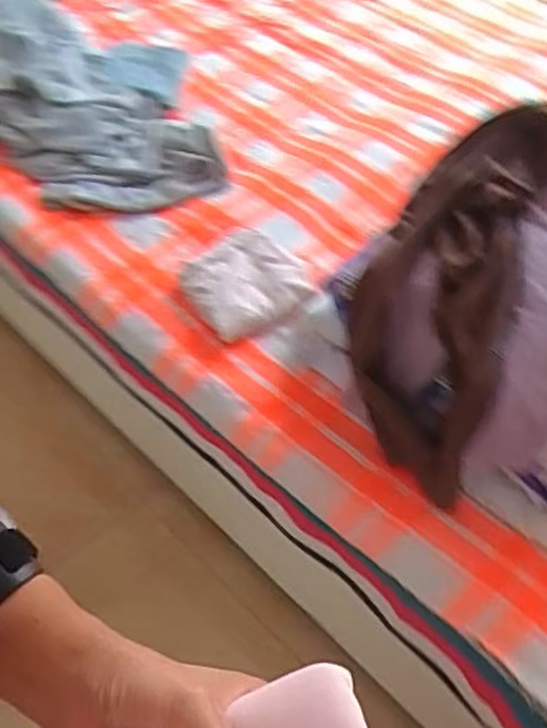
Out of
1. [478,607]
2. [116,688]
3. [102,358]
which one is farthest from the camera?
[102,358]

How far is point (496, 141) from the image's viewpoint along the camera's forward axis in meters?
1.010

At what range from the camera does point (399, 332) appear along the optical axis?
37.17 inches

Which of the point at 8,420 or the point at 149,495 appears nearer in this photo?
the point at 149,495

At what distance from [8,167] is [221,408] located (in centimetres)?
73.8

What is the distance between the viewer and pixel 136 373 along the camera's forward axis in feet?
4.070

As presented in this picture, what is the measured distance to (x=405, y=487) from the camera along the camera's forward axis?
3.293ft

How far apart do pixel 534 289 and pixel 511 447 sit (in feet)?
0.707

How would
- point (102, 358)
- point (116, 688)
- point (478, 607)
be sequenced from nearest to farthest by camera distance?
1. point (116, 688)
2. point (478, 607)
3. point (102, 358)

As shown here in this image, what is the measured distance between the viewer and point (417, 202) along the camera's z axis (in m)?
1.014

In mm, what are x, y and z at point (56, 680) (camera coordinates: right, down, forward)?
(-103, 151, 341)

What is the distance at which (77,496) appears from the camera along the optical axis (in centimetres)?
158.0

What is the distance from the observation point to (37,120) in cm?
144.5

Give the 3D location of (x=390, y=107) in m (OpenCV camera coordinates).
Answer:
(0.270, -0.591, 1.632)

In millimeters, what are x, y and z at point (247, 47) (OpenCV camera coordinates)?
(-63, -793, 1788)

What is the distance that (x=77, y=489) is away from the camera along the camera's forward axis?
62.39 inches

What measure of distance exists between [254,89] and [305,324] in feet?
2.637

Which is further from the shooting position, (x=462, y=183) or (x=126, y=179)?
(x=126, y=179)

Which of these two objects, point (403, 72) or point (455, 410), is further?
point (403, 72)

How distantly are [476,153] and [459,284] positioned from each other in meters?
0.241

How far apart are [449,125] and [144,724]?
61.07 inches

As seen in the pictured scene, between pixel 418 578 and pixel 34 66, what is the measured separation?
122.7 centimetres

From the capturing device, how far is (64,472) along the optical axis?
1.601 metres
